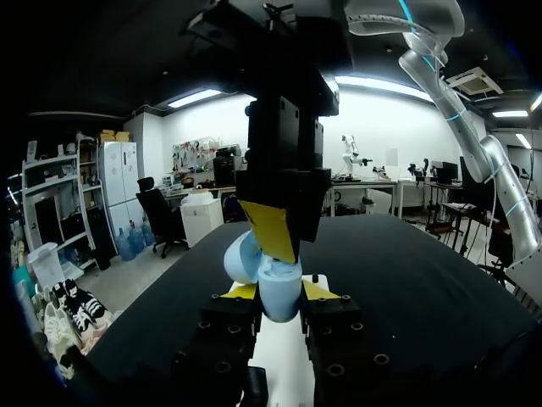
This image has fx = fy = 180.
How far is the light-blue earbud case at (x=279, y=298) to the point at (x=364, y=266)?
286 millimeters
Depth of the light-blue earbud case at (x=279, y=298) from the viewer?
Close to 91 millimeters.
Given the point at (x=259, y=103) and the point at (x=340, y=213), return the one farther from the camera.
The point at (x=340, y=213) is further.
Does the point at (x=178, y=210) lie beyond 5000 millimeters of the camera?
no
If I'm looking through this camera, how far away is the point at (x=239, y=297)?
Maybe 87 millimeters.
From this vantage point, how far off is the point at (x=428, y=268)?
The depth is 262 millimeters.
